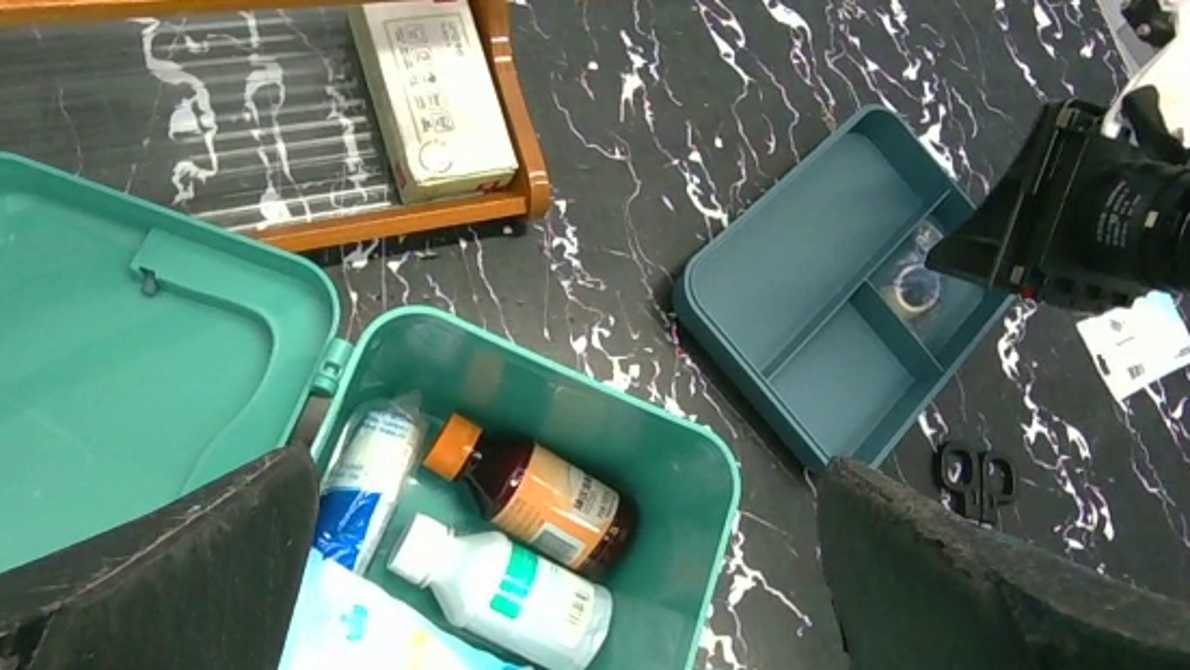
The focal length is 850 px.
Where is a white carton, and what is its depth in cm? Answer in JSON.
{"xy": [422, 55], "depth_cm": 42.2}
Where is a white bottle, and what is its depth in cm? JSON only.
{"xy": [497, 591], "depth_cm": 36.7}
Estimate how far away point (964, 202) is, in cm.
56.2
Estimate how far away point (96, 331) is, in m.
0.308
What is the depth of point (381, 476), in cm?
37.6
